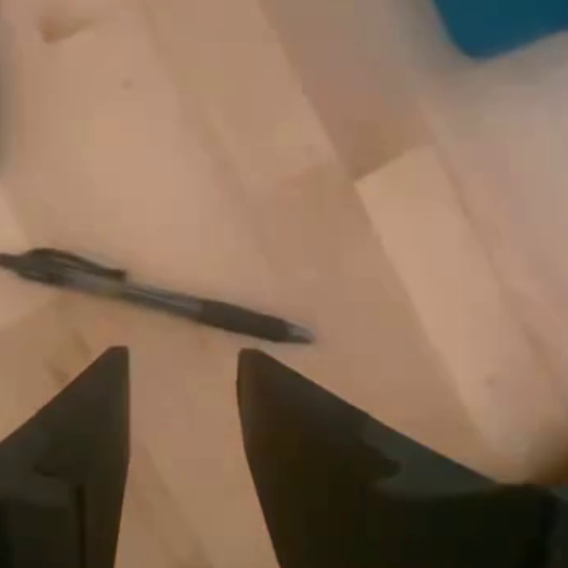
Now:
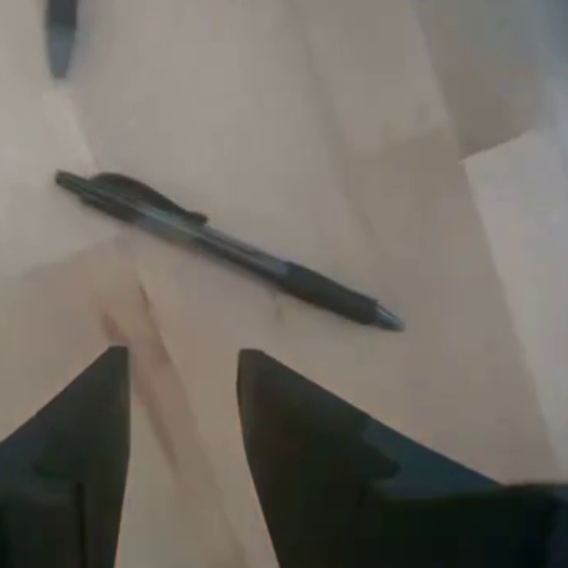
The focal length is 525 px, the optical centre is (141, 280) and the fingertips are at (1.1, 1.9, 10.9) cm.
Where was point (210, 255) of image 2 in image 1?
[134, 303]
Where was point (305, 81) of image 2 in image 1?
[199, 141]
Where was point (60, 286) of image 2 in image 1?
[11, 348]
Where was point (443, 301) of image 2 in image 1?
[350, 310]
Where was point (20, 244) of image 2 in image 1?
out of view
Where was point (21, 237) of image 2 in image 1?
out of view
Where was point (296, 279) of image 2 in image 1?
[211, 313]
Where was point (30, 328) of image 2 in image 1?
out of view
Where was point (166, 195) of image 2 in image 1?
[89, 259]
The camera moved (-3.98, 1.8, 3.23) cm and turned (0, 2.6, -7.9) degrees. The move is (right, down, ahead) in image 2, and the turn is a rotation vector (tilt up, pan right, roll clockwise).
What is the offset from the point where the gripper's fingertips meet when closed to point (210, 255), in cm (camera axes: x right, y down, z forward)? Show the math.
Same point in image 1: (134, 303)
Lens distortion: small
Without the rotation = (134, 303) rotated by (0, -2.6, 7.9) degrees = (107, 300)
Shift in x = 107 - 210 = -103 px
Pixels from centre = 107 - 141 = -34 px
Depth = (focal length * move right - pixels from centre * move ahead) / shift = (525 * (-3.98) - (-34) * 3.23) / (-103) = (-2089.5 - (-109.82)) / (-103) = -1979.68 / (-103) = 19.2 cm
Right of the camera = (x - centre x) * depth / focal length = (210 - 141) * 19.2 / 525 = 2.5 cm
Down from the camera = (y - centre y) * depth / focal length = (255 - 280) * 19.2 / 525 = -0.9 cm
Offset = (right, down, depth) - fingertips = (2.5, -0.9, 19.2) - (1.1, 1.9, 10.9) = (1.4, -2.8, 8.3) cm
Between the fingers? no
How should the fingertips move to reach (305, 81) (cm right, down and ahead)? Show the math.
Same point in image 1: (199, 141)
Lens distortion: small
Without the rotation = (199, 141) rotated by (0, -2.6, 7.9) degrees = (193, 149)
Shift in x = 193 - 305 = -112 px
Pixels from centre = 193 - 141 = 52 px
Depth = (focal length * move right - pixels from centre * move ahead) / shift = (525 * (-3.98) - 52 * 3.23) / (-112) = (-2089.5 - 167.96) / (-112) = -2257.46 / (-112) = 20.2 cm
Right of the camera = (x - centre x) * depth / focal length = (305 - 141) * 20.2 / 525 = 6.3 cm
Down from the camera = (y - centre y) * depth / focal length = (81 - 280) * 20.2 / 525 = -7.7 cm
Offset = (right, down, depth) - fingertips = (6.3, -7.7, 20.2) - (1.1, 1.9, 10.9) = (5.2, -9.6, 9.3) cm
Between the fingers? no
